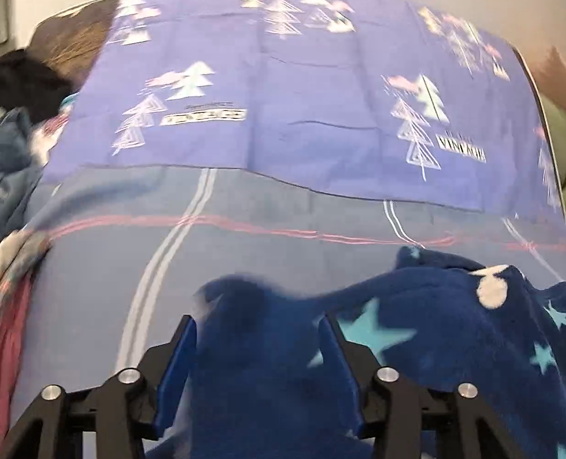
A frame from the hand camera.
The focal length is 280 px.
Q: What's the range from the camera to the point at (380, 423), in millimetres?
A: 59 mm.
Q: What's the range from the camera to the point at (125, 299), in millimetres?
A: 208 mm.
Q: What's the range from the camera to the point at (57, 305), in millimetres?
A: 221 mm.
